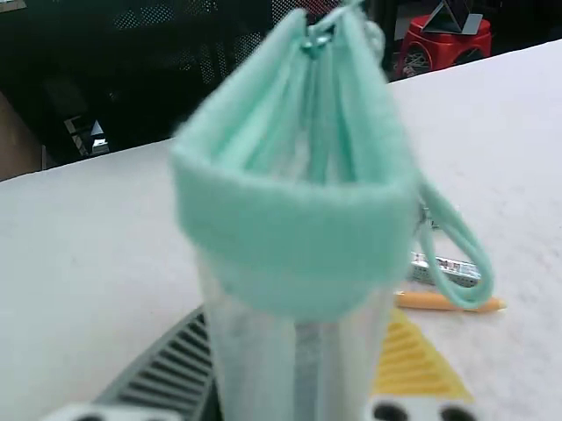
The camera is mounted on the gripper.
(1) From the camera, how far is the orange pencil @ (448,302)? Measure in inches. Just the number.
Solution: 11.0
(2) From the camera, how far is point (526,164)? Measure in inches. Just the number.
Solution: 15.4
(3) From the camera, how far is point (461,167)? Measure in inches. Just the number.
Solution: 15.6
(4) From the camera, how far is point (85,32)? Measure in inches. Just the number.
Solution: 19.1
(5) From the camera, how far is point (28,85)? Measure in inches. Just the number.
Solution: 48.0
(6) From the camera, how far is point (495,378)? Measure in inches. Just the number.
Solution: 9.5
